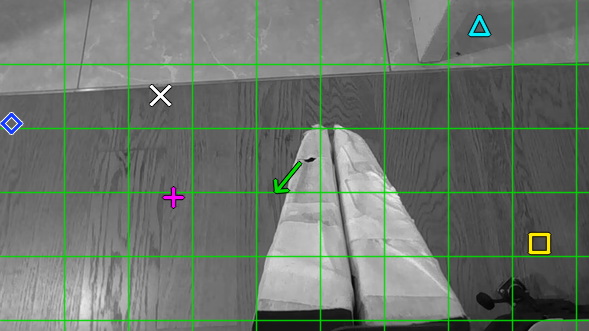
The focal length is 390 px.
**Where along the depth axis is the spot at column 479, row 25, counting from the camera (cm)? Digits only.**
79.6

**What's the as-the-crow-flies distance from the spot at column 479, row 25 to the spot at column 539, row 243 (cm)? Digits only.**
44.1

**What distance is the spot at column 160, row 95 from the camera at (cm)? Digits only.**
75.7

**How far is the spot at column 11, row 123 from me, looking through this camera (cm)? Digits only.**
74.5

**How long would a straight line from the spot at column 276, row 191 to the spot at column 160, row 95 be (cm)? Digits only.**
29.7

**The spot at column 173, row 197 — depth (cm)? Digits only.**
69.6

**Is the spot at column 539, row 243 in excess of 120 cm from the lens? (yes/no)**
No

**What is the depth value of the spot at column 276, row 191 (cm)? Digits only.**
69.5

